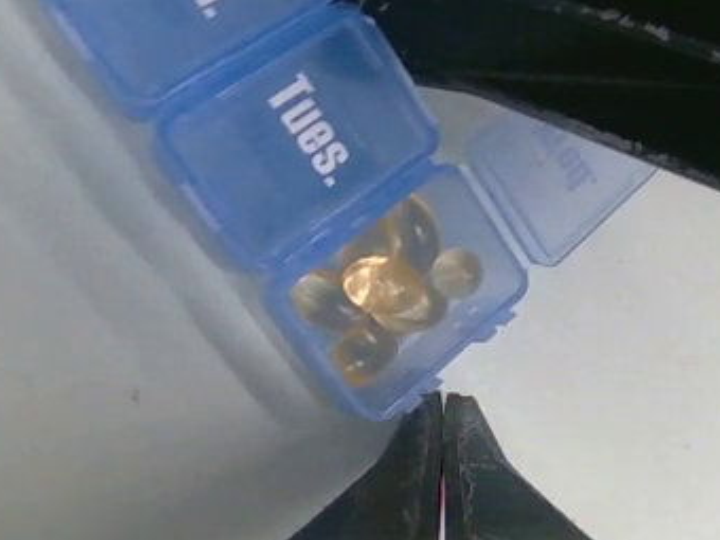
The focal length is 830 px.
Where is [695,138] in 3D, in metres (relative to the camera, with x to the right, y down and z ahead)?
(0.047, -0.019, 0.113)

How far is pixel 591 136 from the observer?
0.125 meters

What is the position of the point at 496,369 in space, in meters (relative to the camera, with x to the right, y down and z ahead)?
(0.027, 0.019, 0.160)

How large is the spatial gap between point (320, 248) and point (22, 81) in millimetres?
53

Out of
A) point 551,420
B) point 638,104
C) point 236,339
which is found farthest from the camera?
point 551,420

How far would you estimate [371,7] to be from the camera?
13.1 cm

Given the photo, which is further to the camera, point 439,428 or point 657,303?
point 657,303

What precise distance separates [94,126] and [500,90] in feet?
0.213

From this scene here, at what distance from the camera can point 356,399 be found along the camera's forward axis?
0.132m

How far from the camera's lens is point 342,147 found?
0.128 metres

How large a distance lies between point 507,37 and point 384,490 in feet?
0.226

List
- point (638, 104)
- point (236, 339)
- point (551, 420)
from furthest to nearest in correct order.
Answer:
point (551, 420) → point (236, 339) → point (638, 104)

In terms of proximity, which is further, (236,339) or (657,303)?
(657,303)

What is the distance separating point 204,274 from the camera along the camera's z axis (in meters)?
0.141

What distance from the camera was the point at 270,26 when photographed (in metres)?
0.128

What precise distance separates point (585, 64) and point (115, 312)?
0.082 m

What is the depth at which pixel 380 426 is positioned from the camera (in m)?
0.150

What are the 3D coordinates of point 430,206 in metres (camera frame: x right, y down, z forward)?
(0.012, -0.010, 0.137)

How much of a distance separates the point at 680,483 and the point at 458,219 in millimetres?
85

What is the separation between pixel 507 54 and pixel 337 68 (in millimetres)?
26

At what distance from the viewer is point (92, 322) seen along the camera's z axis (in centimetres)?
13.4

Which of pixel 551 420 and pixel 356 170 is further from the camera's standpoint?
pixel 551 420

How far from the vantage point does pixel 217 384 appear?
14.0 cm
